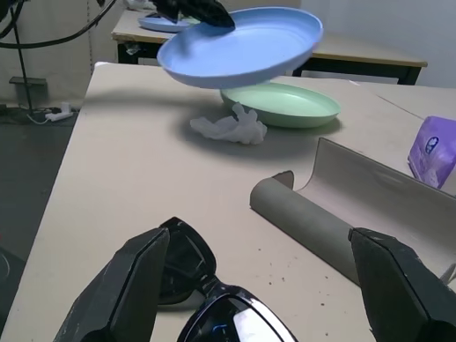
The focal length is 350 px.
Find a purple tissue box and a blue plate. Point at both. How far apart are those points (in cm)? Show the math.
Purple tissue box: at (444, 138), depth ≈ 35.6 cm
Blue plate: at (274, 40), depth ≈ 42.7 cm
Difference across the image ≈ 21.4 cm
Depth difference = 42.7 − 35.6 = 7.1 cm
Straight-line distance = √(difference across the image² + depth difference²) = √(21.4² + 7.1²) = 22.5 cm
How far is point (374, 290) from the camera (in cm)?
10.4
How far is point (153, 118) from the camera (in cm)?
44.6
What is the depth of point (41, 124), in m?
2.287
